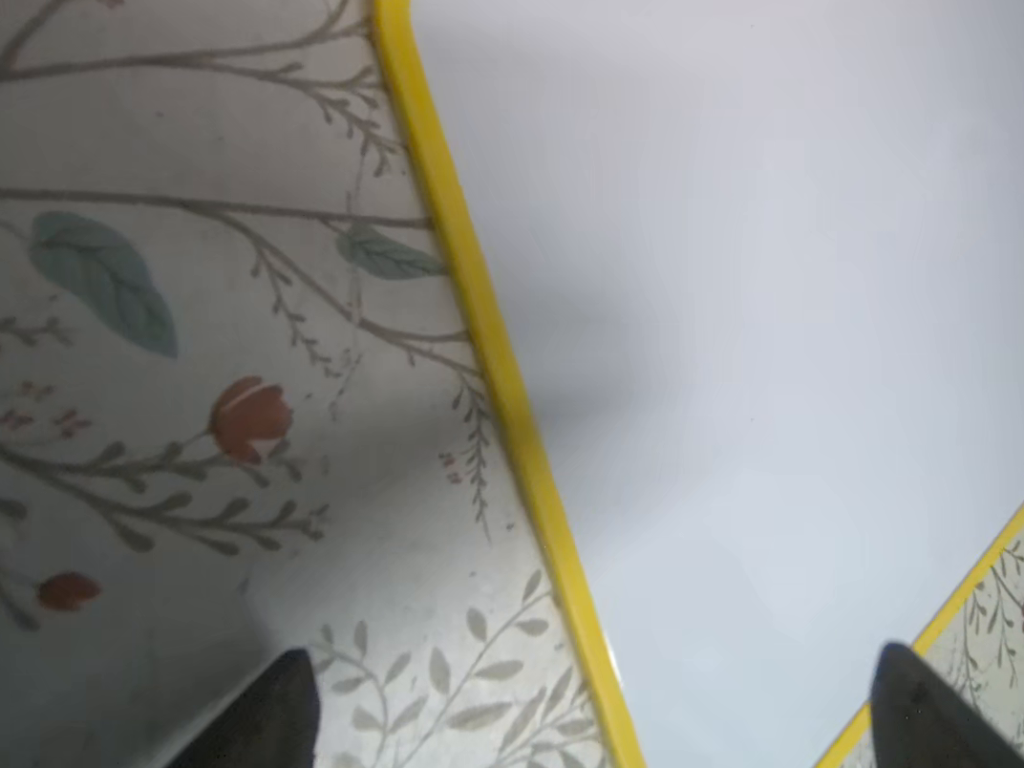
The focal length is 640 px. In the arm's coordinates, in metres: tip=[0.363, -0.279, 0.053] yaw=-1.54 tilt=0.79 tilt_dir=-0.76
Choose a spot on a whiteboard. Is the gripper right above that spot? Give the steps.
Whiteboard: pixel (746, 121)
Where the gripper would land: (485, 605)
Gap right in the picture ≈ 0.070 m
Gap up in the picture ≈ 0.100 m
Picture right, in the arm's axes = (cos(yaw), sin(yaw)) = (cos(-1.54), sin(-1.54)) = (0.031, -1.000)
Picture up, in the arm's axes = (-sin(yaw), cos(yaw)) = (1.000, 0.031)
Move = gap right × picture right + gap up × picture up = 0.070 × (0.031, -1.000) + 0.100 × (1.000, 0.031) = (0.102, -0.067) m
Target = tip + move = (0.363, -0.279) + (0.102, -0.067) = (0.465, -0.346) m
Length of the move = √(0.102² + (-0.067)²) = 0.122 m
Lined up (within 0.02 m)? 0.122 ≥ 0.02, so no
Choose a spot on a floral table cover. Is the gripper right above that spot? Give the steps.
Floral table cover: pixel (90, 444)
Where the gripper would land: (485, 605)
Gap right in the picture ≈ -0.061 m
Gap up in the picture ≈ 0.034 m
Picture right, in the arm's axes = (cos(yaw), sin(yaw)) = (cos(-1.54), sin(-1.54)) = (0.031, -1.000)
Picture up, in the arm's axes = (-sin(yaw), cos(yaw)) = (1.000, 0.031)
Move = gap right × picture right + gap up × picture up = -0.061 × (0.031, -1.000) + 0.034 × (1.000, 0.031) = (0.032, 0.062) m
Target = tip + move = (0.363, -0.279) + (0.032, 0.062) = (0.395, -0.217) m
Length of the move = √(0.032² + 0.062²) = 0.070 m
Lined up (within 0.02 m)? 0.070 ≥ 0.02, so no
